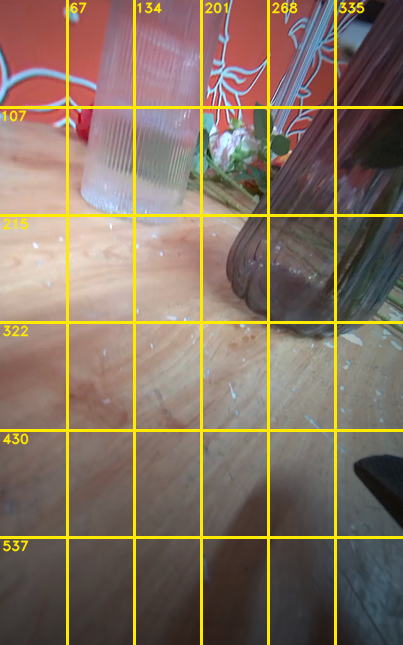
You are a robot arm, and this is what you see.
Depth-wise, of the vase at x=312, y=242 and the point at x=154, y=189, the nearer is the vase at x=312, y=242.
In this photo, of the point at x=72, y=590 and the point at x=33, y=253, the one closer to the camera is the point at x=72, y=590.
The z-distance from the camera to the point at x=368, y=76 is 13.1cm.
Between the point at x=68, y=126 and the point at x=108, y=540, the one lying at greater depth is the point at x=68, y=126.
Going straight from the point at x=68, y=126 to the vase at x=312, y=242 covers 48.6cm.
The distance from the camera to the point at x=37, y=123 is 40.8cm.
